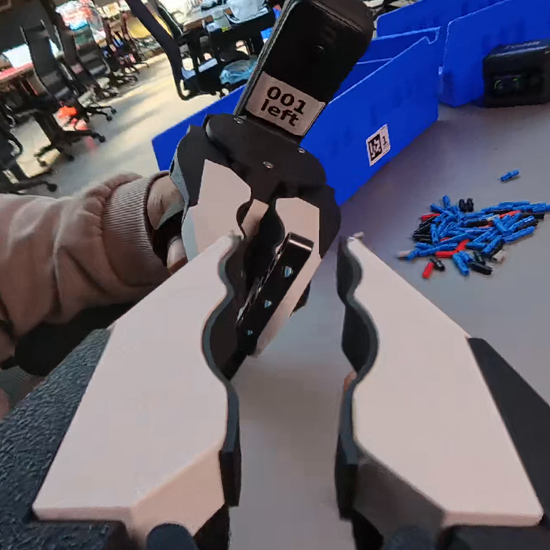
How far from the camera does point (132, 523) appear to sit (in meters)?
0.063

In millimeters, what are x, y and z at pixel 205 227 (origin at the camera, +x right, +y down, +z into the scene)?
(-28, -20, 197)

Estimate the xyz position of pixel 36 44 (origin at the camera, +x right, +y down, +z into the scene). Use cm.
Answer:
(-203.0, -197.1, 412.0)

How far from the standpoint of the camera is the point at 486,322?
0.286m

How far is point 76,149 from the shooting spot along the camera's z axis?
4.774 meters

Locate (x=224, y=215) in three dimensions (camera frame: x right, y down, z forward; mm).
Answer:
(-21, -26, 207)

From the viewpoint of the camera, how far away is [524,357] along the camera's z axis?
256 millimetres

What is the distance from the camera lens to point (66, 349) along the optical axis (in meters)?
0.388

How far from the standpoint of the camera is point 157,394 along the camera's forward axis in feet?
0.264

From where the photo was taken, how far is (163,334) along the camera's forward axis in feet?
0.308

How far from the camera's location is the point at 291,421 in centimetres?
27.7

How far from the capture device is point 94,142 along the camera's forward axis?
15.670 ft
